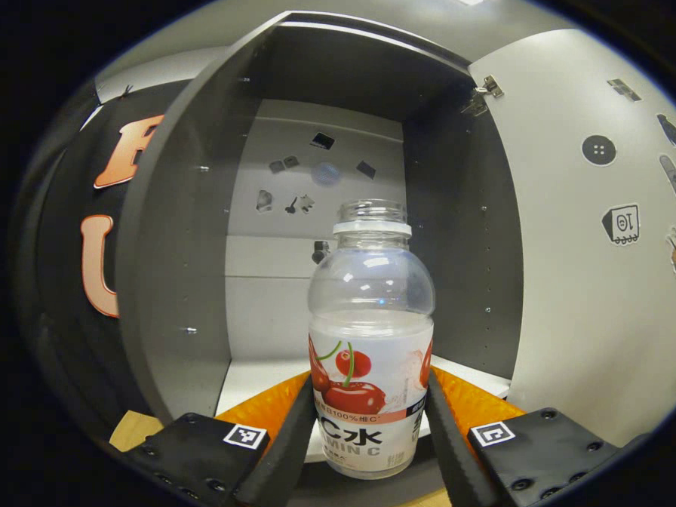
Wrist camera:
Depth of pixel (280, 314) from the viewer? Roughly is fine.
about 16 inches
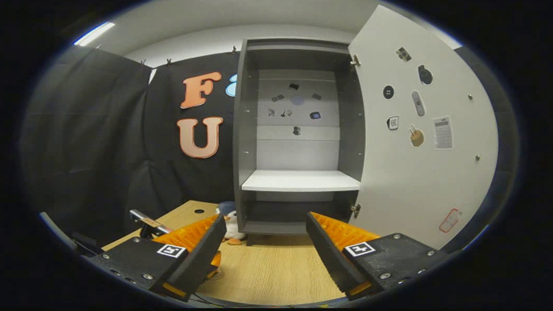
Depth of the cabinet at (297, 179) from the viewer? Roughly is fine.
about 23 inches
